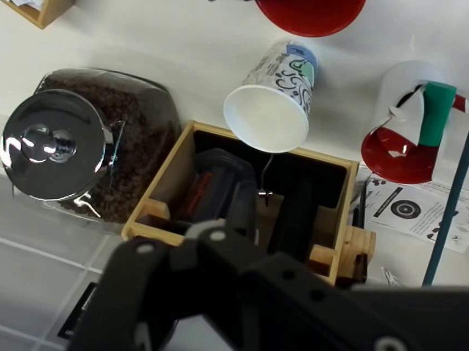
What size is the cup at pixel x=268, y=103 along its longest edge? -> Approximately 12.4 cm
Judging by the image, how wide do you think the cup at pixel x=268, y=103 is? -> Approximately 7.7 cm
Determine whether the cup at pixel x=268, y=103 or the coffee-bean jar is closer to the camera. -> The cup
